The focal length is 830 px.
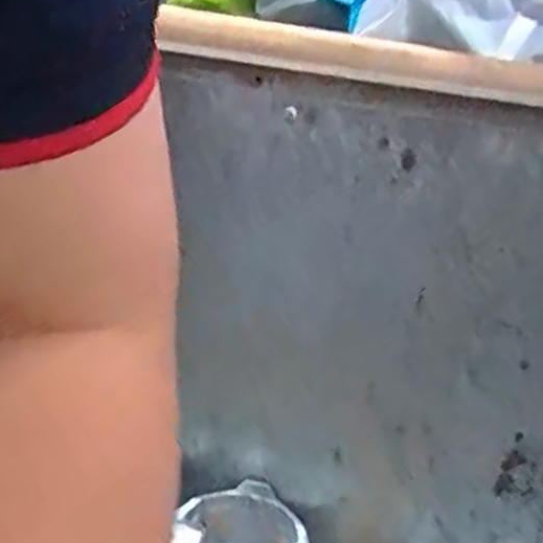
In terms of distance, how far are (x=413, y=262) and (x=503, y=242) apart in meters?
0.05

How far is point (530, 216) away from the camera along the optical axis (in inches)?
16.25

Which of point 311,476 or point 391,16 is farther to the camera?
point 311,476

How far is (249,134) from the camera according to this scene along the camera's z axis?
0.47 meters

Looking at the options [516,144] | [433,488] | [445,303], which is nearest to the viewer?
[516,144]

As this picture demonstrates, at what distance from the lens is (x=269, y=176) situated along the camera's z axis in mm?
473

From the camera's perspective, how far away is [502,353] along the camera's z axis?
442 millimetres

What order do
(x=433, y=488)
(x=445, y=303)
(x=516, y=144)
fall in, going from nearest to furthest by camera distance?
(x=516, y=144)
(x=445, y=303)
(x=433, y=488)

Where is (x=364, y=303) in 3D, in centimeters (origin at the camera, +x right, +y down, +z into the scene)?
(5.3, 1.9, 46.6)

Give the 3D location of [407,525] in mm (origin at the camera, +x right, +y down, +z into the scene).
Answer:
(86, 160, 514)

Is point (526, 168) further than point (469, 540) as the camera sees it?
No

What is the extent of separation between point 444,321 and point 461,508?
125 mm

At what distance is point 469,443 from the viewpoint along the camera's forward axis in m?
0.47

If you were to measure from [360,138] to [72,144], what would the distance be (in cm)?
23.9

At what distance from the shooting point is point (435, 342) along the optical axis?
0.46m

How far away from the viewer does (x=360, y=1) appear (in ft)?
1.73

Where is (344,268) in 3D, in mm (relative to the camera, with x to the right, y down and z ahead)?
(41, -1, 467)

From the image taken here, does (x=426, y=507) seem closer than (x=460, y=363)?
No

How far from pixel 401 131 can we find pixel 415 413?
0.534 feet

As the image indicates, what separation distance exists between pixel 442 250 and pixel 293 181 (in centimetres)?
9.1

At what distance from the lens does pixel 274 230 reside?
48.3cm

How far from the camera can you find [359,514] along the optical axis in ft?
1.73

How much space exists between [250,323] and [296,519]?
0.447 feet
